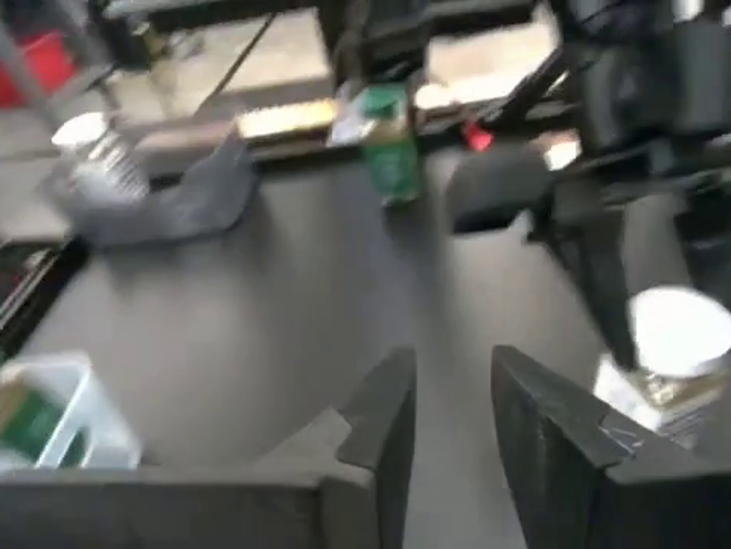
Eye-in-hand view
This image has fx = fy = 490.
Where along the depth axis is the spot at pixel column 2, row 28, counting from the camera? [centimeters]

The spot at pixel column 2, row 28 sits about 249.9 cm away.

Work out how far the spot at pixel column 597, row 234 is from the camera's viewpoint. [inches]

Roughly 8.0 in.

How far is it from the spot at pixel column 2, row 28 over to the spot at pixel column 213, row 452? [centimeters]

That's roughly 298.7 cm.

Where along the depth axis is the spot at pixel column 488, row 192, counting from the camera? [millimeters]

That's 196 mm.

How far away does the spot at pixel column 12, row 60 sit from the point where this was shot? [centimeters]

About 254.6 cm from the camera.

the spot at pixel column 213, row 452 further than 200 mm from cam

Yes

